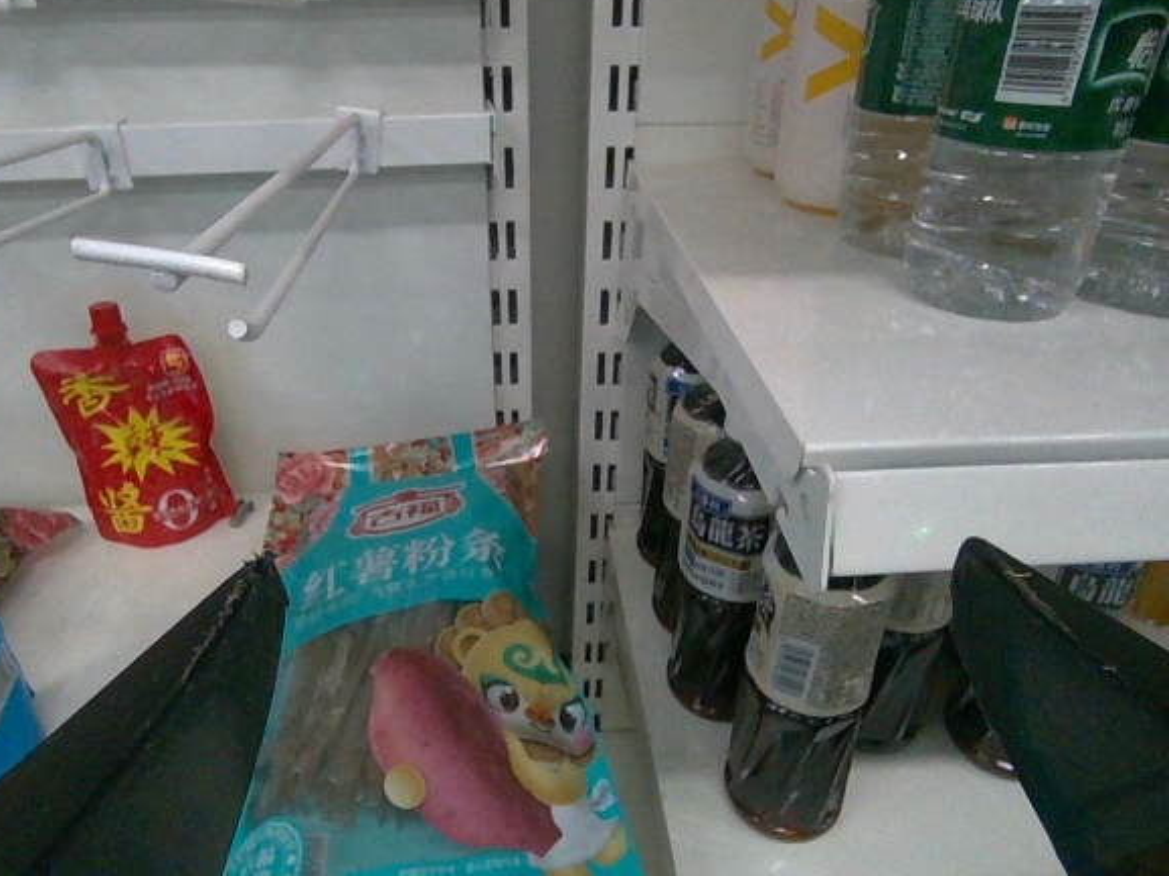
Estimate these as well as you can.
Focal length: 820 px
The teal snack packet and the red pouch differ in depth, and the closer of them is the teal snack packet.
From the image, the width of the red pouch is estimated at 9.6 cm.
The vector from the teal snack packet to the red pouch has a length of 28.1 cm.
